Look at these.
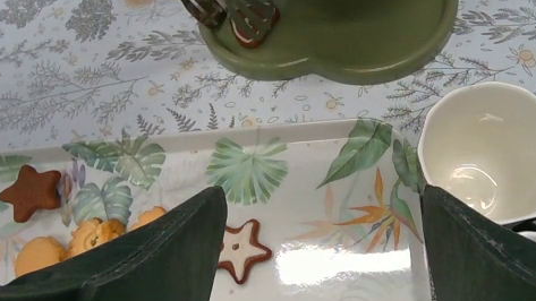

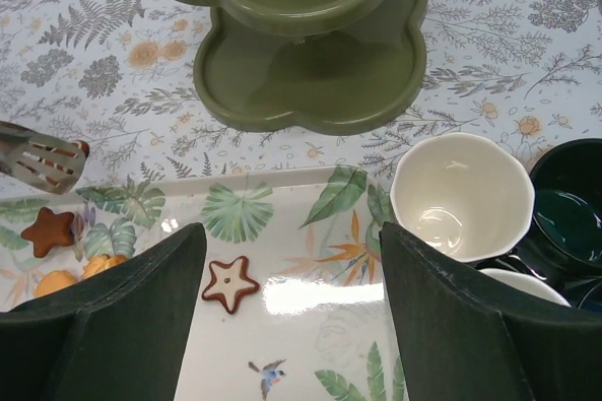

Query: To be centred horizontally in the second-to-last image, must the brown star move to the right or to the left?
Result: Right.
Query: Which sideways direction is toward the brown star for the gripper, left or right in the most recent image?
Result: Left.
